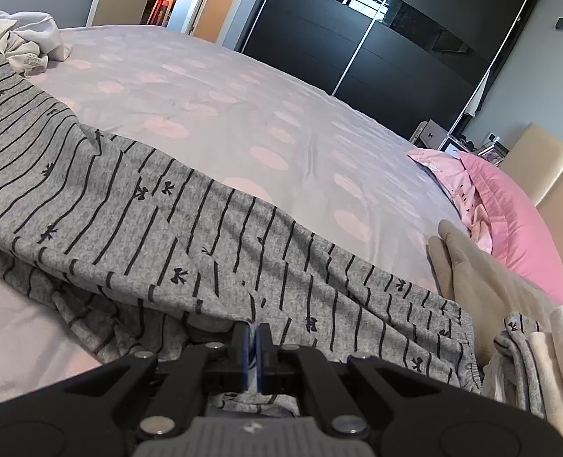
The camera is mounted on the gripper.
Of the point at <373, 48> and the point at <478, 359>, the one sitting further away is the point at <373, 48>.
Of the point at <211, 23> and the point at <306, 31>, the one sitting further away is the point at <211, 23>.
Of the point at <371, 43> and the point at <460, 145>, the one sitting further away is the point at <371, 43>.
Looking through the camera, the point at <73, 328> is about 0.18 m away.
The straight-line distance between the point at <73, 328> and the point at <373, 48> is 2.37 m.
A string stretched from the point at <306, 31> to the point at <211, 23> would measure 1.71 m.
